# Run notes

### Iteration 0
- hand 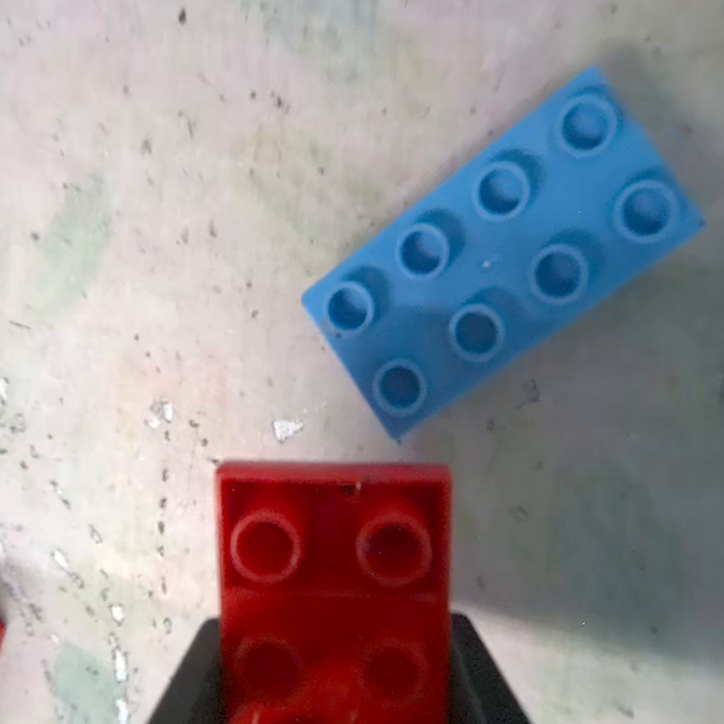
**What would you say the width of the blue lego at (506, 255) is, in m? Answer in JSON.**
{"result_m": 0.031}


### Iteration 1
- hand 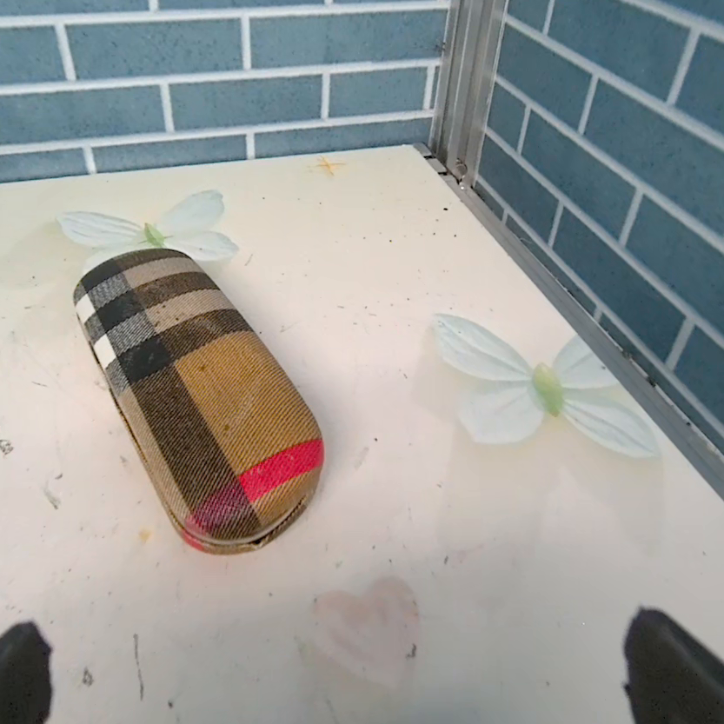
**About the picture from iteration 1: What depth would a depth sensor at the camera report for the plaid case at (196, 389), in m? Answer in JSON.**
{"result_m": 0.229}

